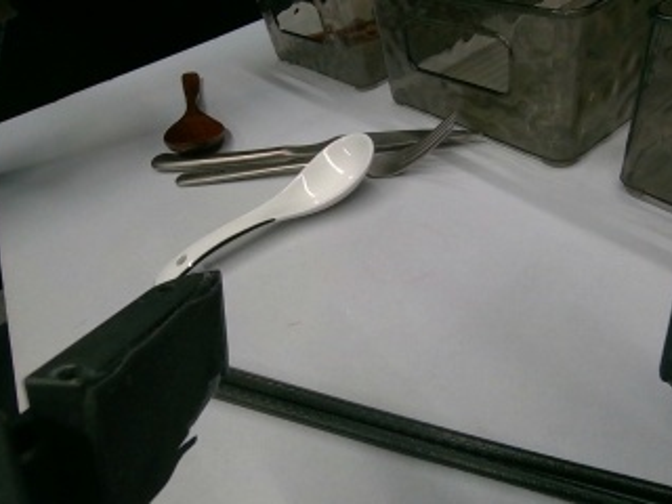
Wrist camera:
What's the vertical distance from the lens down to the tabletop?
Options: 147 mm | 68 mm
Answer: 147 mm
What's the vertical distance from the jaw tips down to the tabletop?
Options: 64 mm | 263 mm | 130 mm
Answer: 64 mm
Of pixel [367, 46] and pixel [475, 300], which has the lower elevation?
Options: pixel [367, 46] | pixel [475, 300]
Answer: pixel [475, 300]
